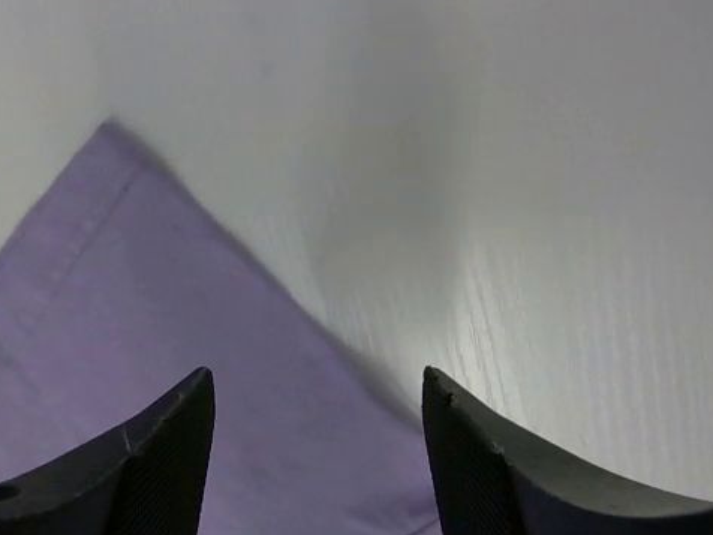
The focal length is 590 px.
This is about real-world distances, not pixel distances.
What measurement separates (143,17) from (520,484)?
17.2cm

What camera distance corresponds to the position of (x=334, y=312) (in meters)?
0.200

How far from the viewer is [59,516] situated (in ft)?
0.198

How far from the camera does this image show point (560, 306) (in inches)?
7.77

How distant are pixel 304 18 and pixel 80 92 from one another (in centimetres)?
7.6

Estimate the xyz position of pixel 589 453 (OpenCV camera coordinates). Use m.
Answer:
(0.083, 0.066, 0.209)

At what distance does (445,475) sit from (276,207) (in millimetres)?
106

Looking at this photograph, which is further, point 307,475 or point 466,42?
point 307,475

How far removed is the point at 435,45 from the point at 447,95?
0.015 metres

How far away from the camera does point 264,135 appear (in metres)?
0.187

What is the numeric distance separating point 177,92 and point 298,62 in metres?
0.040

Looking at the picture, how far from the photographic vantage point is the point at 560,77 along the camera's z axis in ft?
0.599

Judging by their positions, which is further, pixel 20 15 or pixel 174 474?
pixel 20 15

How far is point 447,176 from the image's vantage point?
0.189 m

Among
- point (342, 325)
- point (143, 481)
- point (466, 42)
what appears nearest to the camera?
point (143, 481)

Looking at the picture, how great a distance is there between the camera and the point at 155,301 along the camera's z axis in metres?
0.201

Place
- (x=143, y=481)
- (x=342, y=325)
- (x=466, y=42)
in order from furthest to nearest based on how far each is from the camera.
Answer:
1. (x=342, y=325)
2. (x=466, y=42)
3. (x=143, y=481)

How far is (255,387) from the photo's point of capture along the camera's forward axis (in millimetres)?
207

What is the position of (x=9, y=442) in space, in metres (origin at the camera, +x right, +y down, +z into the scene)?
(-0.135, 0.068, 0.215)

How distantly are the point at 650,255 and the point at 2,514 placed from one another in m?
0.191

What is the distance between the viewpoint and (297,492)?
0.709 ft

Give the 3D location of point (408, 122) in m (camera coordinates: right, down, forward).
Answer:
(0.016, -0.045, 0.185)
